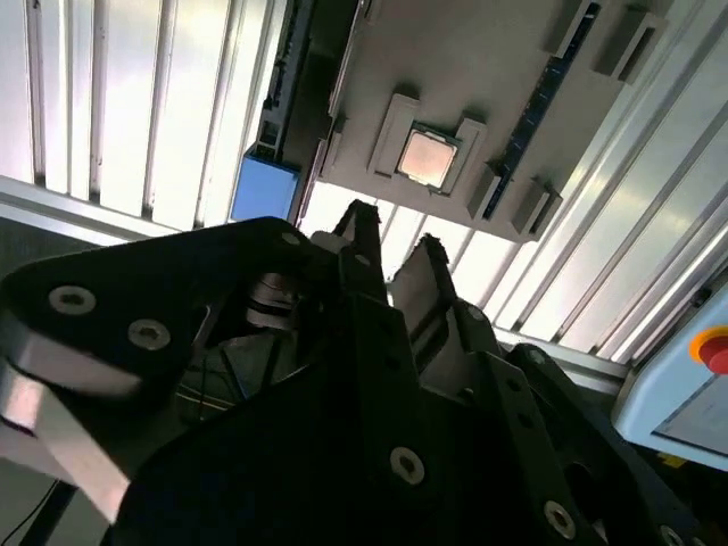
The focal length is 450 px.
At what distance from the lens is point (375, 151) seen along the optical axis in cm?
30.1

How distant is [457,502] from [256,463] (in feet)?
0.104

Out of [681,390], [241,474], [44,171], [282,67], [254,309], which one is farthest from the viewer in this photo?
[681,390]

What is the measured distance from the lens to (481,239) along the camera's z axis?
0.352 m

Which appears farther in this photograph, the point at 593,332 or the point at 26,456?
the point at 593,332

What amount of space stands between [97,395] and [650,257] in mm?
396

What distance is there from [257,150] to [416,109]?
0.155m

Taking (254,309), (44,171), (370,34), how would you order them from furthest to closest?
(44,171) > (370,34) > (254,309)

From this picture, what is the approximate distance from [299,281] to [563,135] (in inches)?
10.35

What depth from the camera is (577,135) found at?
0.987 ft

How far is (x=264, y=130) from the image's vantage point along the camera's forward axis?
159mm

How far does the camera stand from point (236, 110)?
12.06 inches

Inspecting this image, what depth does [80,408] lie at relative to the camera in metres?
0.063

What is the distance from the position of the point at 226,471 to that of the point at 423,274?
9.3cm

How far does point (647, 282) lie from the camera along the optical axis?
368 mm

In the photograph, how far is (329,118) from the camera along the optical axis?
156 millimetres

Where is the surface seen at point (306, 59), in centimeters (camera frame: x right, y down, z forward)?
(-1.8, -6.9, 14.6)

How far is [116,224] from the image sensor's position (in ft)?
1.156

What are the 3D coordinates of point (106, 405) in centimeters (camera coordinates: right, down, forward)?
(-3.7, 1.9, 6.4)

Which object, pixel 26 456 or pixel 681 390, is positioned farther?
pixel 681 390

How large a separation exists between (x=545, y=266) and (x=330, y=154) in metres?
0.201

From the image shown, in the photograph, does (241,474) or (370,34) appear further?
(370,34)

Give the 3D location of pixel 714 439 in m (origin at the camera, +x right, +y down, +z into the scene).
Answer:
(0.330, 0.158, 0.416)
